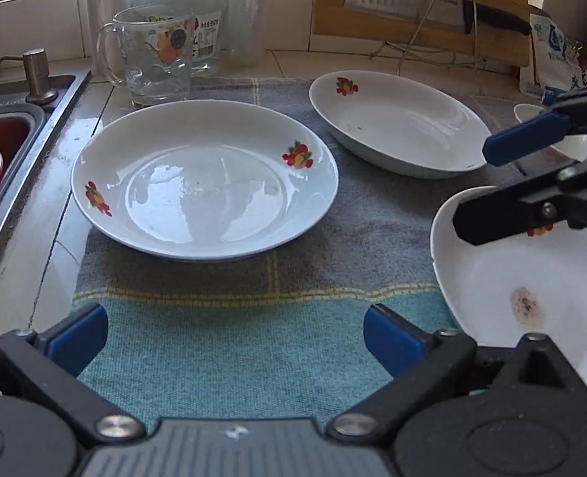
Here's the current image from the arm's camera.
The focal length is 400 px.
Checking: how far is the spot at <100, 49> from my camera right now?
~14.1 inches
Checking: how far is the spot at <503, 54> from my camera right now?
~19.8 inches
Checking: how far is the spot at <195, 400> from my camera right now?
~7.1 inches
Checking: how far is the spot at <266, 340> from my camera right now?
~8.2 inches
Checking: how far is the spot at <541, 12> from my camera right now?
~20.1 inches
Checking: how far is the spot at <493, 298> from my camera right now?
~9.5 inches
